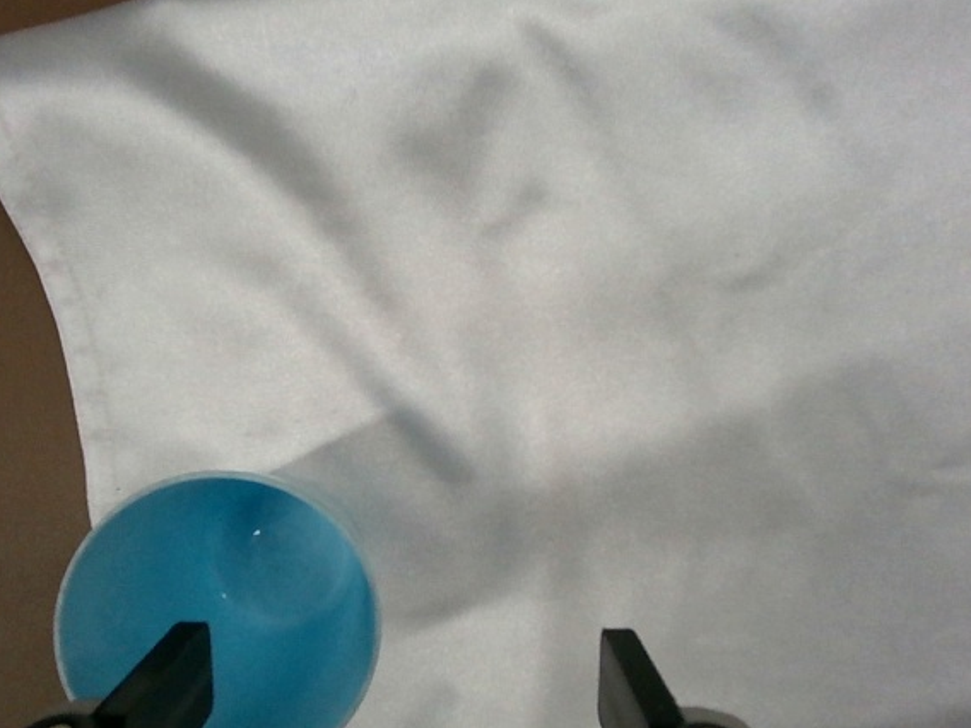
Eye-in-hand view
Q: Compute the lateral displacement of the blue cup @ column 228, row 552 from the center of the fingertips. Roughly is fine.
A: From here, 0.07 m left.
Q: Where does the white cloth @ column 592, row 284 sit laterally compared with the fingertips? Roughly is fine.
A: Just about 0.06 m right.
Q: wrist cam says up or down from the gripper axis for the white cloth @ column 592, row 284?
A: Needs to go up.
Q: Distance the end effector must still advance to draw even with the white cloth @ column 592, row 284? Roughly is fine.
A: Roughly 0.08 m.
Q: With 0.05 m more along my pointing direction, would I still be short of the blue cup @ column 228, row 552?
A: Yes
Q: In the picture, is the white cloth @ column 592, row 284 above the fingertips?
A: Yes.
